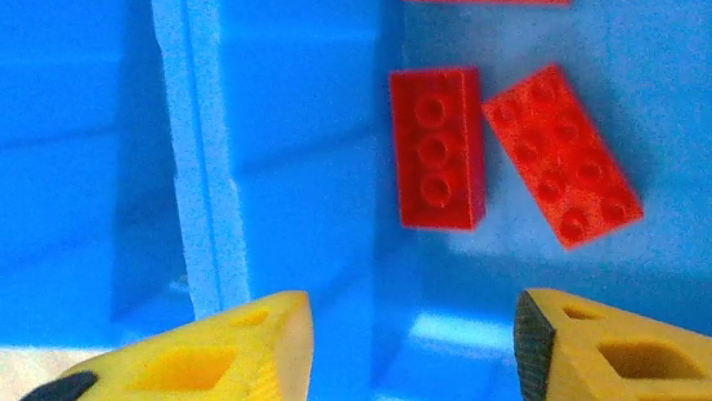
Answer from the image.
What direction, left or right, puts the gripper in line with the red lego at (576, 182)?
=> right
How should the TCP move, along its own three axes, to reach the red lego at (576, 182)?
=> 61 mm to the right, 29 mm down, 91 mm forward
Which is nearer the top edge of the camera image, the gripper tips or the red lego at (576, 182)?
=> the red lego at (576, 182)
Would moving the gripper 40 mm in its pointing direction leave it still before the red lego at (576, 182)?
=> yep
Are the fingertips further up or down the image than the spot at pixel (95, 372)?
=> up
